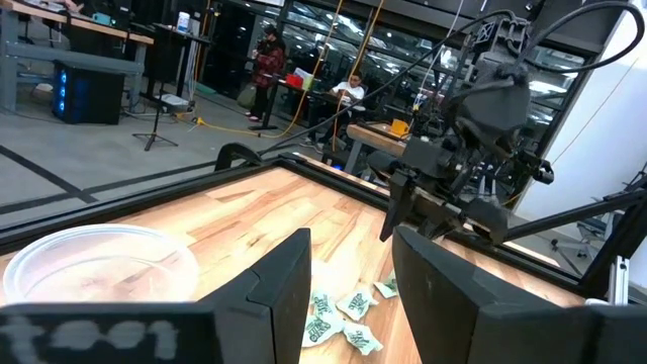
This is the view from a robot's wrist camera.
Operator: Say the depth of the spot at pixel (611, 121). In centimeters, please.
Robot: 342.1 cm
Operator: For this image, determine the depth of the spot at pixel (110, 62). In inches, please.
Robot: 122.8 in
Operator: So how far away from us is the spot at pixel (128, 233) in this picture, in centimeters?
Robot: 27.6 cm
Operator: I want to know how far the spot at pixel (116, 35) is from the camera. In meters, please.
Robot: 3.091 m
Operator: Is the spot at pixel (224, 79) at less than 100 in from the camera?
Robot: Nope
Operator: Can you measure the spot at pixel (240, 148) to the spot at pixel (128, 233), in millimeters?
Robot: 467 mm
